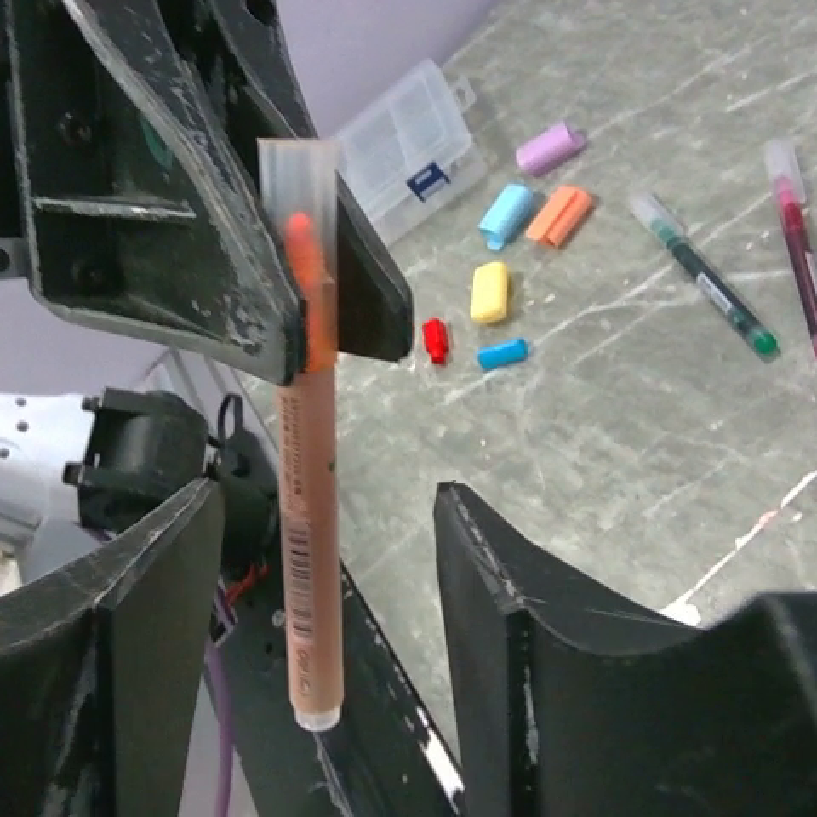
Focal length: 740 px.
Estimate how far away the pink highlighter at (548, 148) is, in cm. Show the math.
Real size ≈ 4.3 cm
Edges: (521, 167), (576, 131)
Apparent size = √((576 − 521)² + (167 − 131)²) = 66 px
Distance = focal length × real size / apparent size = 740 × 4.3 / 66 = 48.2 cm
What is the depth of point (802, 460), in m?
0.33
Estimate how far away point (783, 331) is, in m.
0.36
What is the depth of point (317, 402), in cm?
12.7
